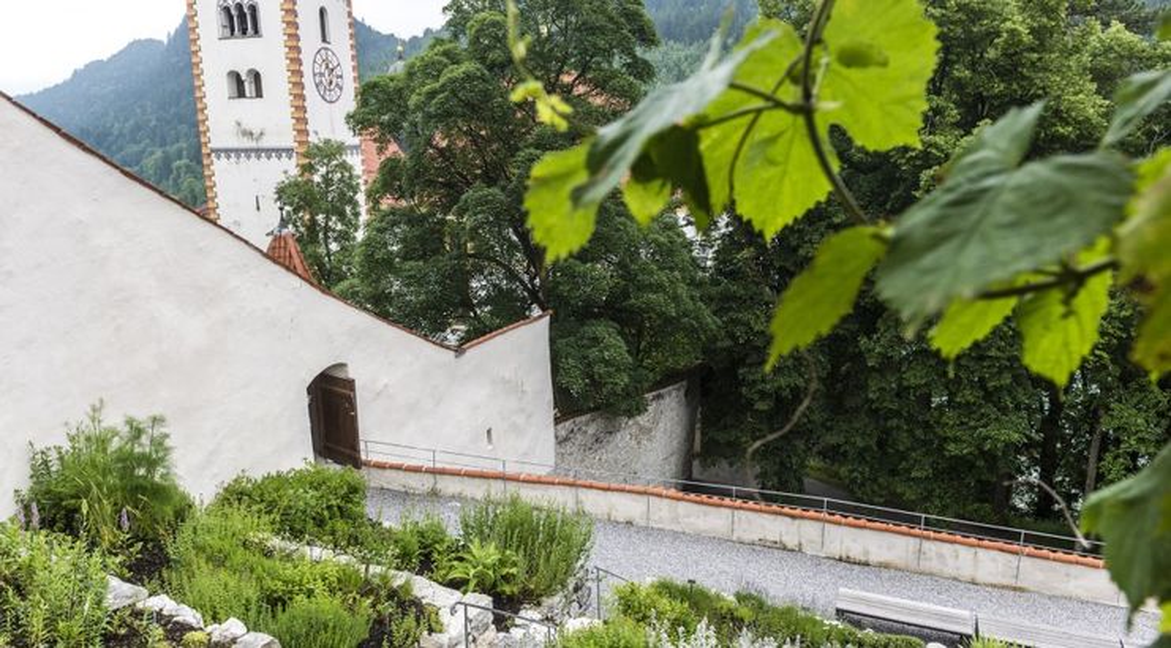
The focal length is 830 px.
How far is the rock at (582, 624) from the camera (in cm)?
514.8
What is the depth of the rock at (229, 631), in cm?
417.6
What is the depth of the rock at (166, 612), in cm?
436.7
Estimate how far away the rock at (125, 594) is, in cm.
444.1
